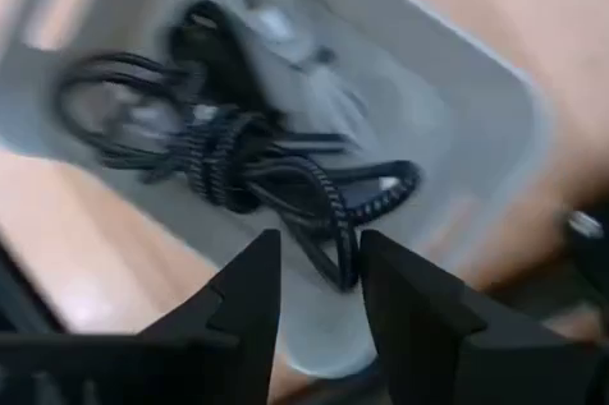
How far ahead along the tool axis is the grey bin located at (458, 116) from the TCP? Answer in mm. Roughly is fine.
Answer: 118 mm
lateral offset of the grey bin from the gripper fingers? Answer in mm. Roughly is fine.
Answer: right: 79 mm
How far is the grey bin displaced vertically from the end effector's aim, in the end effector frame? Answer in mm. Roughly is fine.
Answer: up: 8 mm
